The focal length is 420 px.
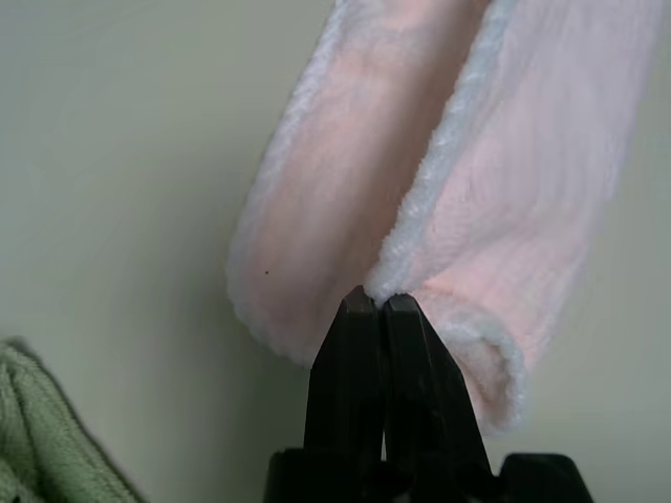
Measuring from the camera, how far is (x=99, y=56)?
194 mm

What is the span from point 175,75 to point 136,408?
5.92 inches

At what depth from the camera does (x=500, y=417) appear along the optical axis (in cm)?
14.6

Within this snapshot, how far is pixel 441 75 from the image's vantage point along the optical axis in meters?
0.16

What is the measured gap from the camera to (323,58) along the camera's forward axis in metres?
0.19

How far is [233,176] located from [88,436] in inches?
5.05

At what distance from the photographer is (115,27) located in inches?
7.68

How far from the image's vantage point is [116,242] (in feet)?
0.60

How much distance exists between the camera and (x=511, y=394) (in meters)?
0.14

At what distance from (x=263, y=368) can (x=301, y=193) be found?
76 mm

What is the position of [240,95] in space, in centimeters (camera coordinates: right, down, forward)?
(-4.4, -7.3, 18.8)

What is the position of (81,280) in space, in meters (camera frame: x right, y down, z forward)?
(-0.114, 0.011, 0.183)

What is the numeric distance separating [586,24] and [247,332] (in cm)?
19.0

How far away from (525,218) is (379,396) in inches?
4.32

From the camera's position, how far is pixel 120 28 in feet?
0.64

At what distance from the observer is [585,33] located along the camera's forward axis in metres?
0.17

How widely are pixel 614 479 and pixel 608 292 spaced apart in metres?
0.07

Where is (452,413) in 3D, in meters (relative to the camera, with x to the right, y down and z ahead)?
(0.020, 0.027, 0.072)
